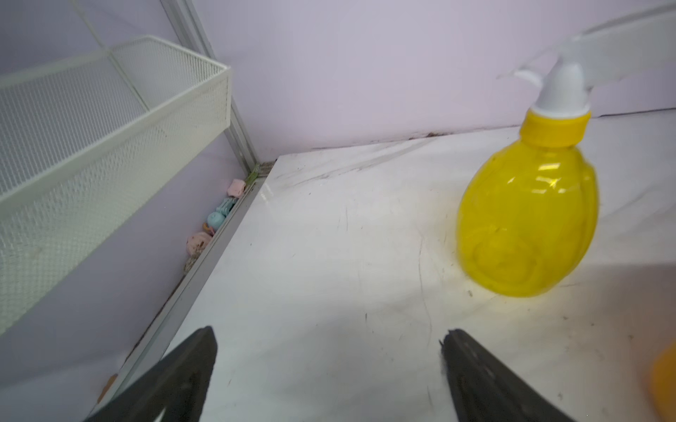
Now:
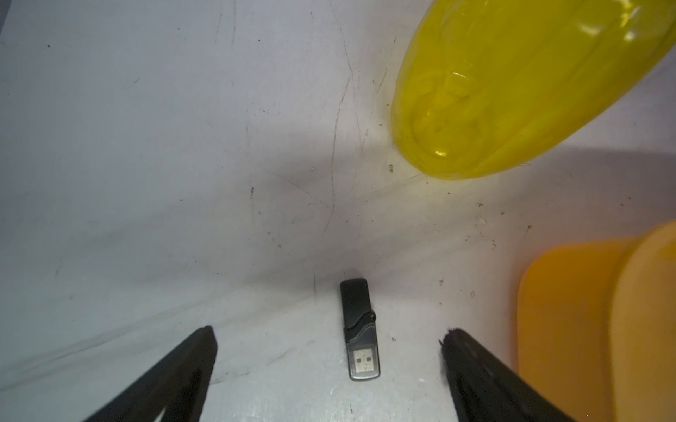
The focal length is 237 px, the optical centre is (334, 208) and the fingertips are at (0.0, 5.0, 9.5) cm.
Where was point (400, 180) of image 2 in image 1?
[481, 302]
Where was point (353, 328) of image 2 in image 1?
out of view
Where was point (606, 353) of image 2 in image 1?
out of view
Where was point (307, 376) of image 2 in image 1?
out of view
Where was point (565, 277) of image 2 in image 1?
out of view
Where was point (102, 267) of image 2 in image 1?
[260, 378]
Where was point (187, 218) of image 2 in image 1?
[320, 338]
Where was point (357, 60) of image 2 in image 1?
[425, 230]
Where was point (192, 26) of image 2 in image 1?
[324, 226]
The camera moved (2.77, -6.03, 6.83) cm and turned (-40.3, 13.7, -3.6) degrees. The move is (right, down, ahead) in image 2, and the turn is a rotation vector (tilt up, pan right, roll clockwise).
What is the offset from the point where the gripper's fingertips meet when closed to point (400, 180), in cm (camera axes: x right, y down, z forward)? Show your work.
In image 1: (481, 302)
Lens distortion: small, but non-square pixels can throw off triangulation
Estimated depth: about 16.3 cm
Right of the camera: about 4.6 cm
Down from the camera: about -1.7 cm
From the fingertips = (right, down, depth) - fingertips = (4.6, -1.7, 16.3) - (0.0, 5.0, 9.5) = (4.6, -6.7, 6.8) cm
Between the fingers? no
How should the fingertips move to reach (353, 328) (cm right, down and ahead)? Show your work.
In image 1: out of view, so can't triangulate
Estimated depth: about 14.3 cm
Right of the camera: about 1.2 cm
Down from the camera: about 6.8 cm
From the fingertips = (right, down, depth) - fingertips = (1.2, 6.8, 14.3) - (0.0, 5.0, 9.5) = (1.2, 1.8, 4.8) cm
Between the fingers? no
